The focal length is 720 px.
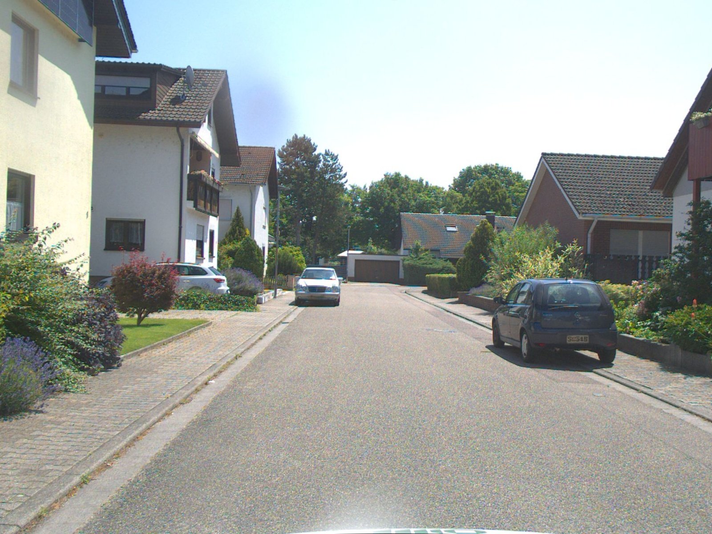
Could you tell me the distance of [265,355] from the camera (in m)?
12.2

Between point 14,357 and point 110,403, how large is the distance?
1.16 metres

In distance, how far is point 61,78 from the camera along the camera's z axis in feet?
52.0

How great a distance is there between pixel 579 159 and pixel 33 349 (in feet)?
89.9

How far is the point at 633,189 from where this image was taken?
28.0 meters

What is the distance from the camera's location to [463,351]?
13.2m

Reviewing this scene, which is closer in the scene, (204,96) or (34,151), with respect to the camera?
(34,151)

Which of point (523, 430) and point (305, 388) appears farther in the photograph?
point (305, 388)

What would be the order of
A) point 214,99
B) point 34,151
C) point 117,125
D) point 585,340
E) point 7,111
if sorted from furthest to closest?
point 214,99, point 117,125, point 34,151, point 7,111, point 585,340

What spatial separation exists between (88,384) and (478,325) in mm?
13242

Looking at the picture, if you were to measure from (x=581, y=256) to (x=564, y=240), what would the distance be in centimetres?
375

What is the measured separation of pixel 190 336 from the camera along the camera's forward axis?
1430cm

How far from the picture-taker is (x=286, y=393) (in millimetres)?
8489

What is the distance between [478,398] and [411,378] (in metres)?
1.62

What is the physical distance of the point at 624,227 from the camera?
28.2 m

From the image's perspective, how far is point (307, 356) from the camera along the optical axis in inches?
471

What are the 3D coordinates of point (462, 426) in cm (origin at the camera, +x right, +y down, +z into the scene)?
(102, 145, 686)

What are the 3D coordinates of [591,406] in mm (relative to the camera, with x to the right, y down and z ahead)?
(2700, 1521, 8137)

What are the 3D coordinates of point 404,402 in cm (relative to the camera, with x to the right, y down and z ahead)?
(53, 142, 789)

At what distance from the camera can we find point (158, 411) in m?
7.33

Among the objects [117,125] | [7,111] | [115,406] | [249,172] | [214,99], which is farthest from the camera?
[249,172]

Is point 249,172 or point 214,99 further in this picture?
point 249,172

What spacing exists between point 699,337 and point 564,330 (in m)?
2.11
